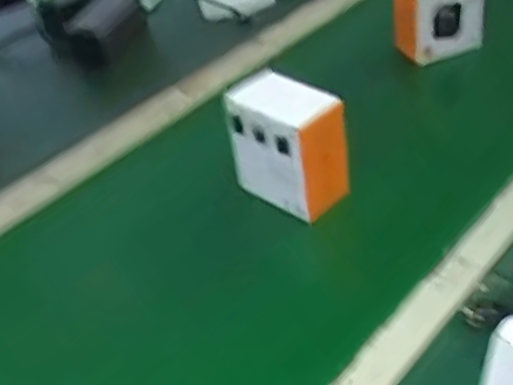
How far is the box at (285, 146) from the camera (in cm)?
76.5
